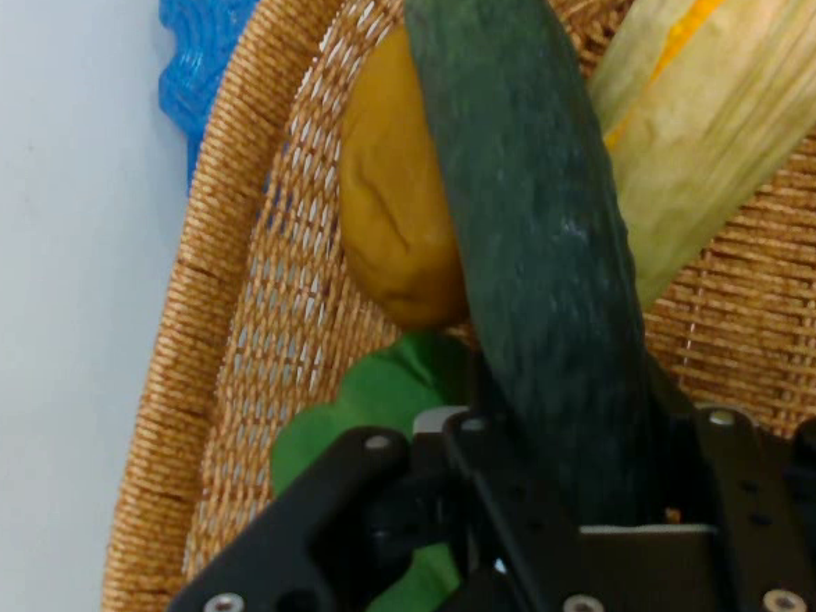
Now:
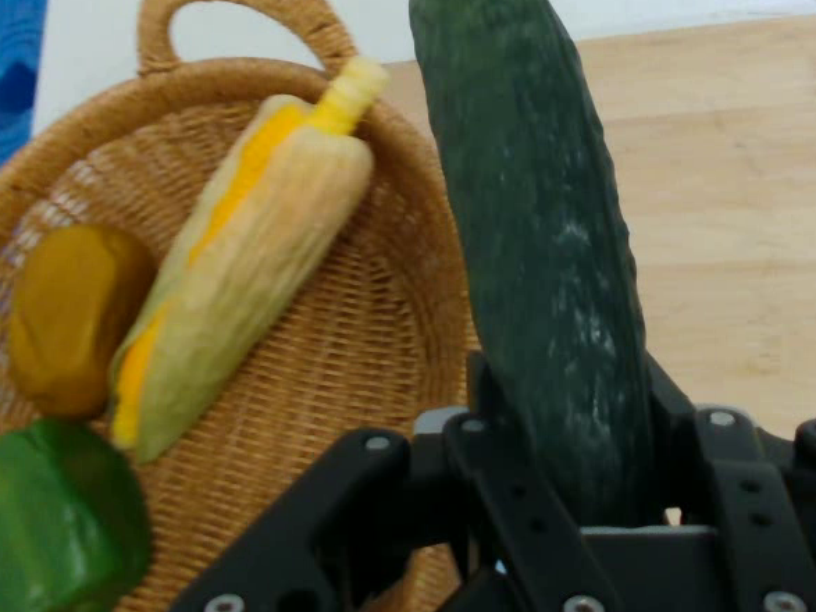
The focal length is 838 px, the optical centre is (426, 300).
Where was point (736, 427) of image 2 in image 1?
on the gripper
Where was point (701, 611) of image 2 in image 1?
on the gripper
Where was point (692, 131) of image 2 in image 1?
out of view
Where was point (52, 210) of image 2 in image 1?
[369, 9]
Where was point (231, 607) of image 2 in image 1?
on the gripper
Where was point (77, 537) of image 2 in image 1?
hidden
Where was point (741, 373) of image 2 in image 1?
out of view
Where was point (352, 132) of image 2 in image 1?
out of view
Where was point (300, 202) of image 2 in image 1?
out of view
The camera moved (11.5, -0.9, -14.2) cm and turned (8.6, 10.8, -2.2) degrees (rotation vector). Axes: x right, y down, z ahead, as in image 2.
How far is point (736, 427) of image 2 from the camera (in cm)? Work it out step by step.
In image 1: it moves with the camera, so can't triangulate
Depth by eye ≈ 14.0 cm
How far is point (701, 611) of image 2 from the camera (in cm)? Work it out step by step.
In image 1: it moves with the camera, so can't triangulate
Depth by eye ≈ 10.0 cm
